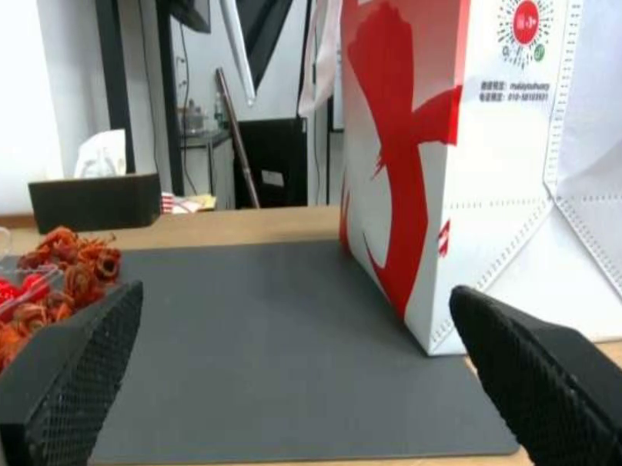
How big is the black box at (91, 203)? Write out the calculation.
True size ≈ 24.6 cm
Edges: (33, 208), (160, 199)
Size in pixels = √((160 - 33)² + (208 - 199)²) = 127 px
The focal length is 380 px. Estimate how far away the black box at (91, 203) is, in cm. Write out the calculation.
Distance = focal length × true size / size in pixels = 380 × 24.6 / 127 = 73.6 cm
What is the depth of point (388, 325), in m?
0.370
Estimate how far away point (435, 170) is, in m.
0.292
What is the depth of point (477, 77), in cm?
27.2
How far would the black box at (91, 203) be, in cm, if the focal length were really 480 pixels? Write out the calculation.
Distance = focal length × true size / size in pixels = 480 × 24.6 / 127 = 93.0 cm
